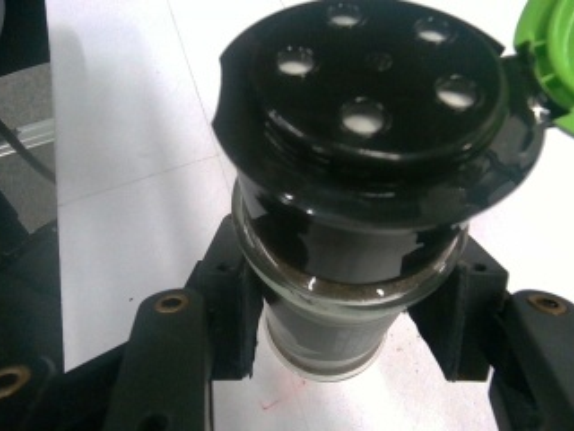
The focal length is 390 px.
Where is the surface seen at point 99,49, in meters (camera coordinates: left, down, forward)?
(0.156, -0.138, 0.327)

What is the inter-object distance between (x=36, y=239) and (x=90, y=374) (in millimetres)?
371

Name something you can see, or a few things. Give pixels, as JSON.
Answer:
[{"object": "glass shaker jar", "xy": [341, 279]}]

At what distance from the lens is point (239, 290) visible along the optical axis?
7.6cm

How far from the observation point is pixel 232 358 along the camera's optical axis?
7.7 cm

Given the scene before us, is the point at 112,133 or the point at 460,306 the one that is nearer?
the point at 460,306

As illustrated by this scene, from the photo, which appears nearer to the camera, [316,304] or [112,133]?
[316,304]

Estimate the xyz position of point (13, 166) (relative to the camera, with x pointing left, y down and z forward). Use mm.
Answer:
(781, -141, 1132)

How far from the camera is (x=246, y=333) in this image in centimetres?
7.8

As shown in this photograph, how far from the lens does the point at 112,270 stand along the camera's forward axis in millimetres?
227

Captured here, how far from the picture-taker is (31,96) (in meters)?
1.27

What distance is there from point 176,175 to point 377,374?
6.69 inches

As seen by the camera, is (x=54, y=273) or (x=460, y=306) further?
(x=54, y=273)

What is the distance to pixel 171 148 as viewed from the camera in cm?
26.8

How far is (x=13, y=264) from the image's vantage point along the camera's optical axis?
351mm

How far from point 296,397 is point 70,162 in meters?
0.21

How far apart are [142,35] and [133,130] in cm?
10.7

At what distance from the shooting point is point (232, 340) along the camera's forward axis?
7.6 cm
